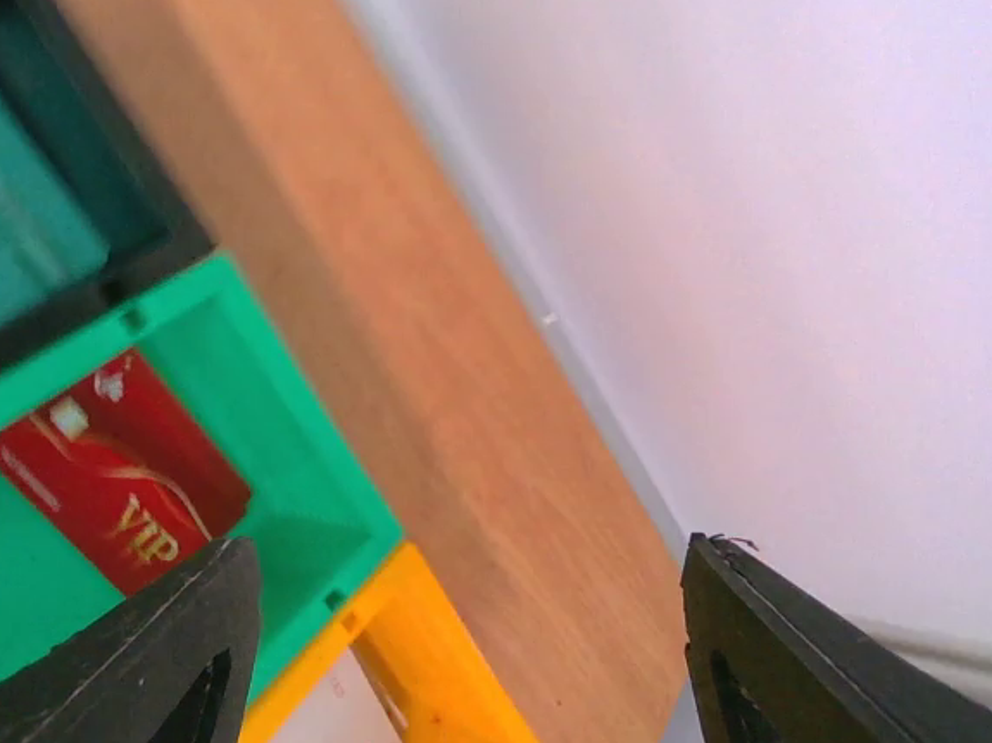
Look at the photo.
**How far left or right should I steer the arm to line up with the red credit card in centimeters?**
Should be 13.3 centimeters to the left.

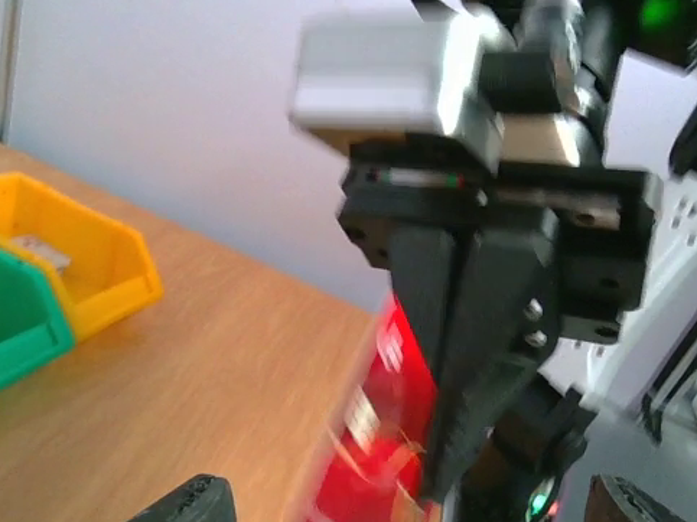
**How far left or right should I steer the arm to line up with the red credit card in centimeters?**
Should be 1.1 centimeters to the left.

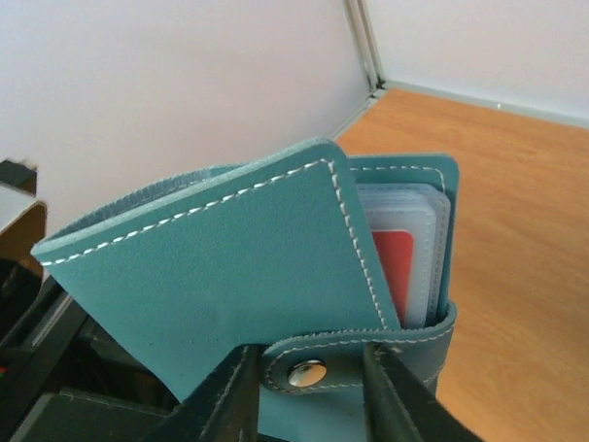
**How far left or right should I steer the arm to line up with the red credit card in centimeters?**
Should be 1.8 centimeters to the right.

